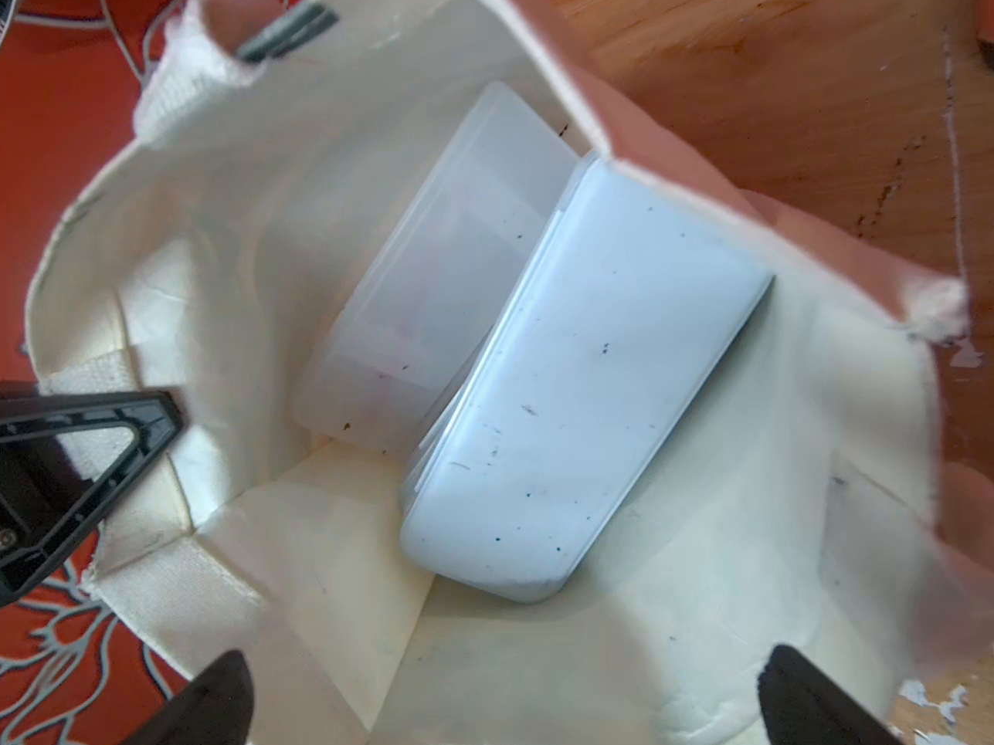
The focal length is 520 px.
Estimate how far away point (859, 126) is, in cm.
28.7
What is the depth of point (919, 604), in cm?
10.7
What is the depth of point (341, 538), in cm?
23.4
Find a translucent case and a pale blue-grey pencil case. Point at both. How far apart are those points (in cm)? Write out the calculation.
Translucent case: pixel (449, 265), depth ≈ 26.2 cm
Pale blue-grey pencil case: pixel (586, 409), depth ≈ 22.7 cm
Offset across the image ≈ 9.2 cm
Depth offset = 26.2 − 22.7 = 3.5 cm
Straight-line distance = √(offset across the image² + depth offset²) = √(9.2² + 3.5²) = 9.8 cm
